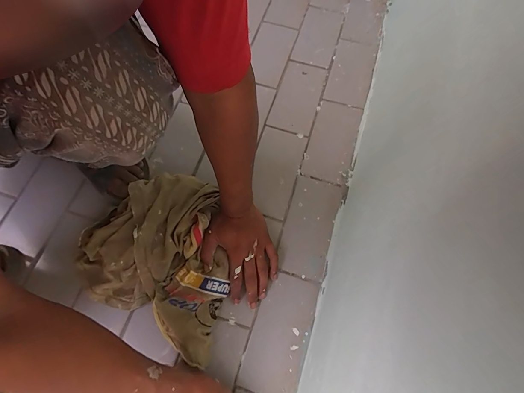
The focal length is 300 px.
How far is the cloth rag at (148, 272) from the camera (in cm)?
53.2
